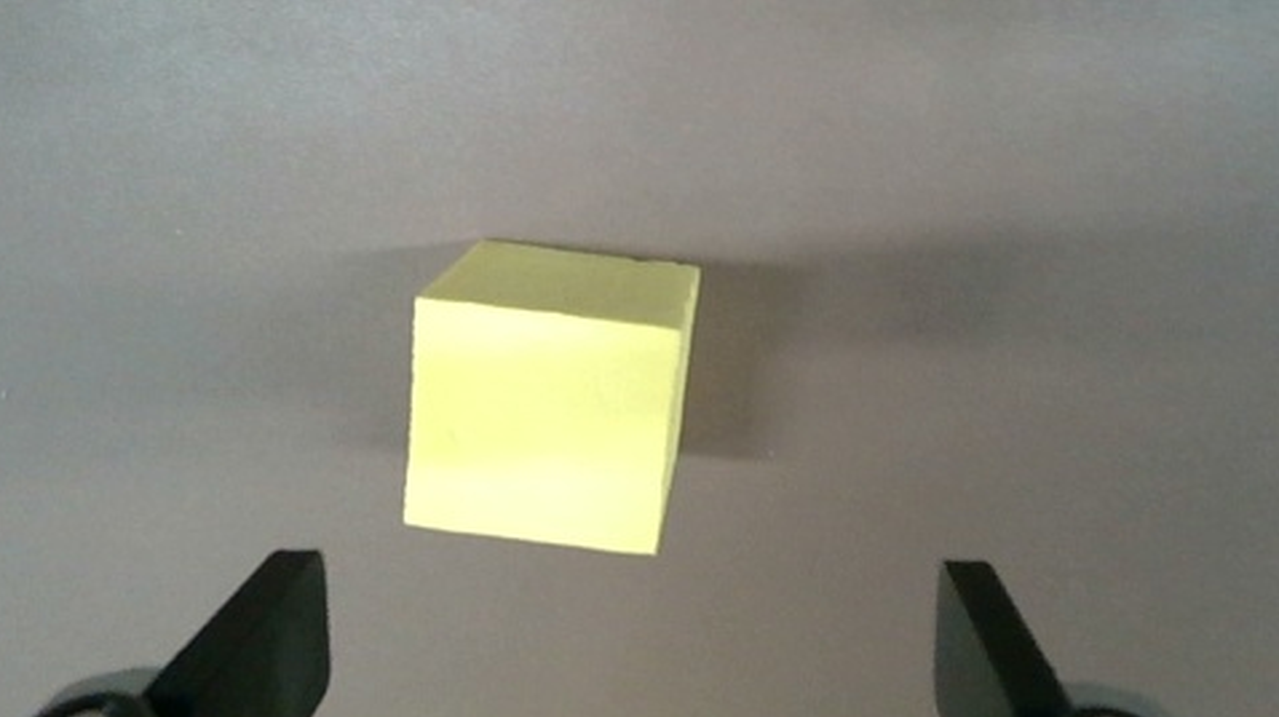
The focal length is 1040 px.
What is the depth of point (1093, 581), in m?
0.32
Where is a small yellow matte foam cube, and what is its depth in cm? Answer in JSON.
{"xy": [549, 357], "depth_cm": 24.6}
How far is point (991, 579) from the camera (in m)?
0.14
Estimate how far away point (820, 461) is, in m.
0.31
